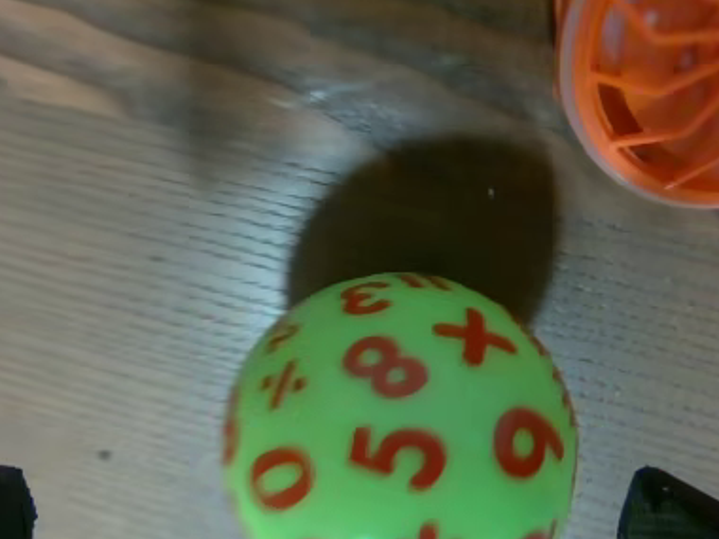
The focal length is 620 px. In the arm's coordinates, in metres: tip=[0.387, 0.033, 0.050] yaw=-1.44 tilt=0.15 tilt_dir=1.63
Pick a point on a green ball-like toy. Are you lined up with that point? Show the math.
Green ball-like toy: at (400, 460)
Where the gripper would land: (307, 501)
Offset right in the image ≈ 0.013 m
Offset up in the image ≈ 0.010 m
Image right, in the arm's axes = (cos(yaw), sin(yaw)) = (cos(-1.44), sin(-1.44)) = (0.130, -0.991)
Image up, in the arm's axes = (-sin(yaw), cos(yaw)) = (0.991, 0.130)
Move = offset right × image right + offset up × image up = 0.013 × (0.130, -0.991) + 0.010 × (0.991, 0.130) = (0.012, -0.012) m
New position = tip + move = (0.387, 0.033) + (0.012, -0.012) = (0.399, 0.021) m
Length of the move = √(0.012² + (-0.012)²) = 0.017 m
Lined up (within 0.02 m)? 0.017 < 0.02, so yes
